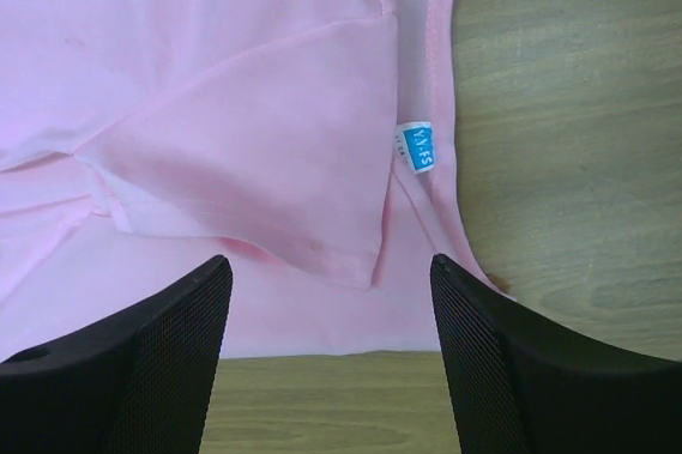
what's the side-to-side gap from the fingers to the pink cloth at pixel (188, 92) Answer: 7.8 cm to the left to line up with the pink cloth.
Along the line the hand is pointing, how far ahead of the fingertips does the pink cloth lie? Answer: 12.8 cm ahead.
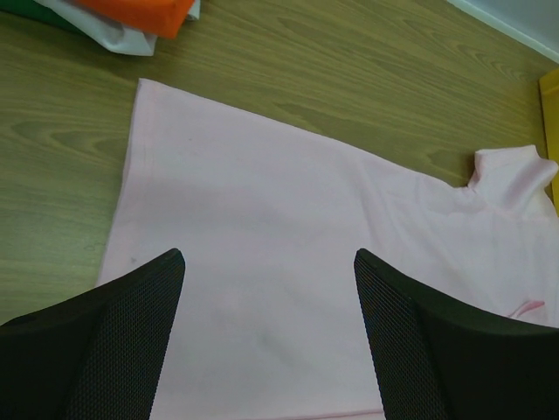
Along the line the hand is pointing, how far ahead of the fingertips does the pink cloth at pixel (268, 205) lie? Answer: 11.7 cm ahead.
